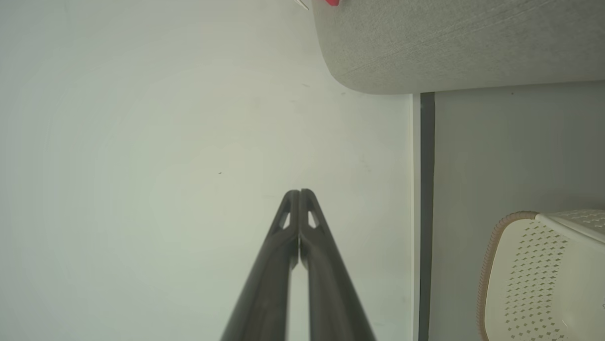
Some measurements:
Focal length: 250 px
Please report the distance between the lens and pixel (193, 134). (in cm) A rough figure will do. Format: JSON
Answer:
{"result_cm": 57}
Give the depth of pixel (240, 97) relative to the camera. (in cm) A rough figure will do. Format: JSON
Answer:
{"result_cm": 56}
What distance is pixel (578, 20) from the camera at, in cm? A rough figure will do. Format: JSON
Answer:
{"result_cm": 11}
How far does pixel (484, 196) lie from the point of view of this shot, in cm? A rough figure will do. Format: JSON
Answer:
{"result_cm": 51}
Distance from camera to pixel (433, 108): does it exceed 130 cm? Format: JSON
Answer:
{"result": false}
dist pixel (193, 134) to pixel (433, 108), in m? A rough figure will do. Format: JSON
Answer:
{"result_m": 0.60}
